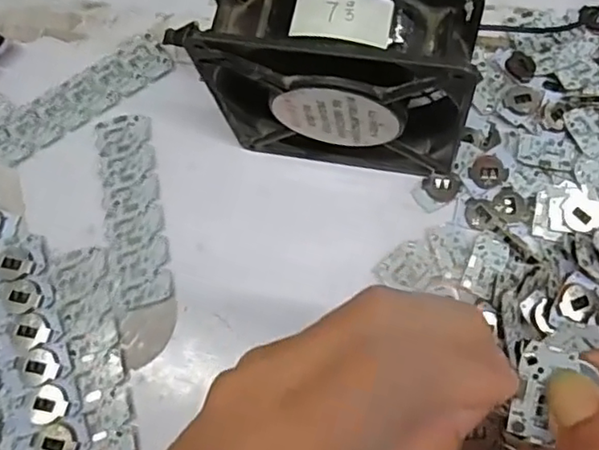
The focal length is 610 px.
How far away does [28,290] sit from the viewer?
1.087ft

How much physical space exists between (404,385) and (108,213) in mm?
223

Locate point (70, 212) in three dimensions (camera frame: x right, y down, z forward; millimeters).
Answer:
(-124, -9, 346)

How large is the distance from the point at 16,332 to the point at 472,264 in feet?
0.756

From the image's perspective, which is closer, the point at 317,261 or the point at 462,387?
the point at 462,387

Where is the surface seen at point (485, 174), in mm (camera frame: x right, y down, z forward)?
(102, -28, 325)

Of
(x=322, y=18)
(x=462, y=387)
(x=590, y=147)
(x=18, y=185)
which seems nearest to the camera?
(x=462, y=387)

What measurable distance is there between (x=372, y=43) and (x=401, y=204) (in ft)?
0.405

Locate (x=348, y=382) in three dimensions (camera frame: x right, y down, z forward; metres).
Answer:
(0.014, 0.042, 0.174)

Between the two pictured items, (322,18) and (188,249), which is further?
(188,249)

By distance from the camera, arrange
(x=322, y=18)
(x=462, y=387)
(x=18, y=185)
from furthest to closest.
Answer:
(x=18, y=185), (x=322, y=18), (x=462, y=387)

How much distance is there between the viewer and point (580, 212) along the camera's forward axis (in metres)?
0.308

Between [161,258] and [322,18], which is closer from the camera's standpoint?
[322,18]

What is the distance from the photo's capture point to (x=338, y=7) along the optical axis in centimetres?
23.3

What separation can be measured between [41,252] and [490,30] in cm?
28.8

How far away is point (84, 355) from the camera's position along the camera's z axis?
0.324 meters

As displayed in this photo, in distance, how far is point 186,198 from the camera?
0.346 metres

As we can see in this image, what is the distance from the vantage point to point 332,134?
0.302 meters

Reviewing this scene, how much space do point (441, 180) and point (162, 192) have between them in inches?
6.14

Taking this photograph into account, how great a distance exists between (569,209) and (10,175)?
12.24 inches

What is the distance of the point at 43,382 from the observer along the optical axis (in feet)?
1.043

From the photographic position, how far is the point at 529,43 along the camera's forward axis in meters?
0.347

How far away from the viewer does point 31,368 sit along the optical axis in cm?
31.9
